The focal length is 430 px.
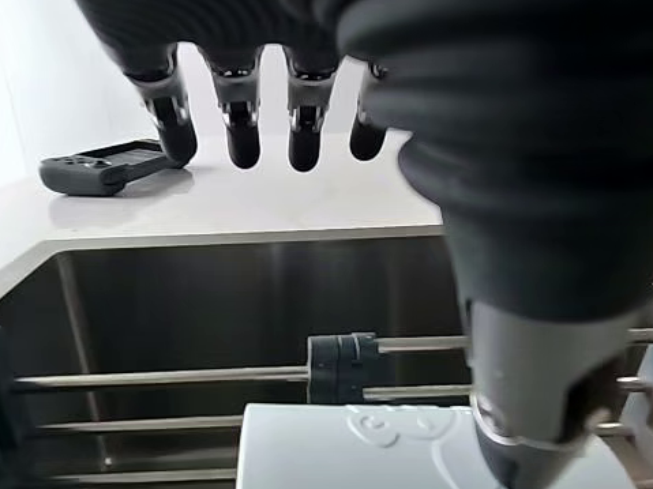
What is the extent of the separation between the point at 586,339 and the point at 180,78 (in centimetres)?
13.0

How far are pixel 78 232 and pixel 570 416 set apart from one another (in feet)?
1.336

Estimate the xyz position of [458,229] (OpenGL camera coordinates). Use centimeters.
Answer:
(2.0, 0.2, -6.6)

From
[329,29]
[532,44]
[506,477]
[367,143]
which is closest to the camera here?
[532,44]

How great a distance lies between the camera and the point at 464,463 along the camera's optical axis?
0.116 meters

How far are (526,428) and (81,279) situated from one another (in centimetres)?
34.4

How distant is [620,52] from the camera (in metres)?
0.046

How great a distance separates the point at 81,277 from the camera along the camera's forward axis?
13.09 inches

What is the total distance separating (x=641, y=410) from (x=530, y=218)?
0.230 metres

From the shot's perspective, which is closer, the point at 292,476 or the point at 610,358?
the point at 610,358

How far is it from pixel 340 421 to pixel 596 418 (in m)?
0.070

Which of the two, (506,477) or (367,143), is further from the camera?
(367,143)

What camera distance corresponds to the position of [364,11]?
0.058m

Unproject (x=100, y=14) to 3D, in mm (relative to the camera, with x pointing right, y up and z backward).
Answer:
(-43, 44, -79)

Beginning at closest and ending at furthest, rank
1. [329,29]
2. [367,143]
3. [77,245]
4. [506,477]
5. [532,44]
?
[532,44]
[329,29]
[506,477]
[367,143]
[77,245]

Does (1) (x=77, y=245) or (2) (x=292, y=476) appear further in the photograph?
(1) (x=77, y=245)

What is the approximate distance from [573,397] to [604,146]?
0.045 meters

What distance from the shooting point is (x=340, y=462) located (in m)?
0.117

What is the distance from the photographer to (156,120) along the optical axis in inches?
6.13

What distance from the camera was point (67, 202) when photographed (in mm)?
449

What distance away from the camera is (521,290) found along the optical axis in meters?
0.065

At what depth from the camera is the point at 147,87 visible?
0.428 feet

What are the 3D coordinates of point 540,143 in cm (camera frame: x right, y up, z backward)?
(2.5, 1.2, -5.2)
